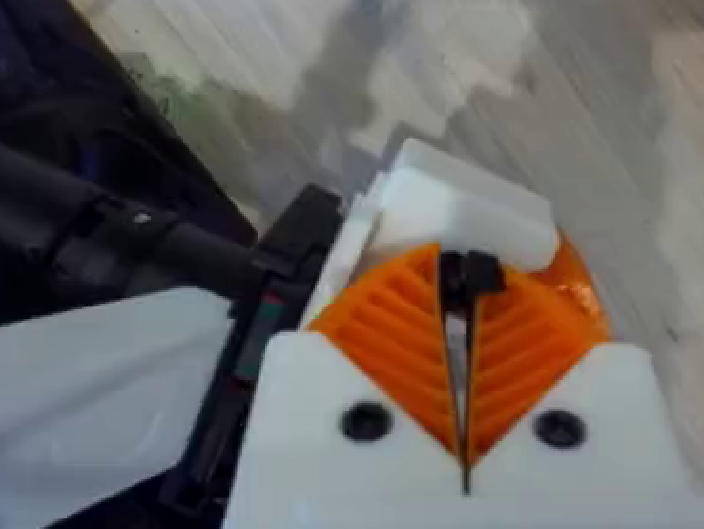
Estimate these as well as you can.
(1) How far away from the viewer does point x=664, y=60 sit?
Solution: It's roughly 32.6 cm from the lens.
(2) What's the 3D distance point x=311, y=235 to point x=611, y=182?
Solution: Roughly 21.2 cm.
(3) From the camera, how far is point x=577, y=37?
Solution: Close to 33.4 cm.
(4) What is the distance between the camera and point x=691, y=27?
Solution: Its depth is about 31.7 cm.
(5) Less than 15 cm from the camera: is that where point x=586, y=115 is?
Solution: No
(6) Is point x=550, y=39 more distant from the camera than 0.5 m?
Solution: No
